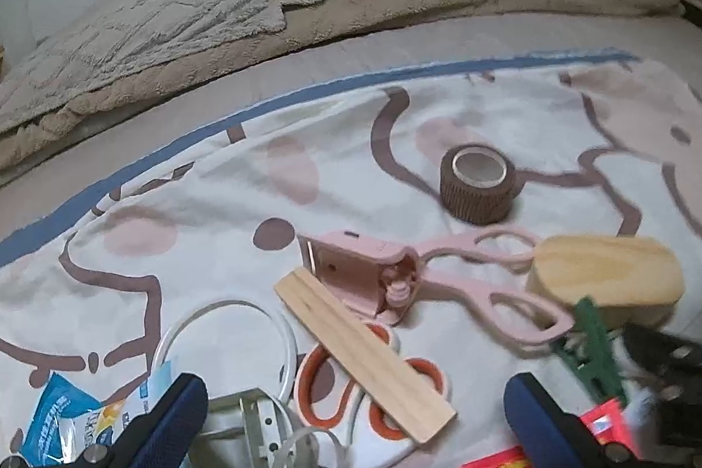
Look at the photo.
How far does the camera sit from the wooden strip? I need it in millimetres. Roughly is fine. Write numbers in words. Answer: One hundred thirty-two millimetres
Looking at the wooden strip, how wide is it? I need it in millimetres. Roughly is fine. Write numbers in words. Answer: Seventeen millimetres
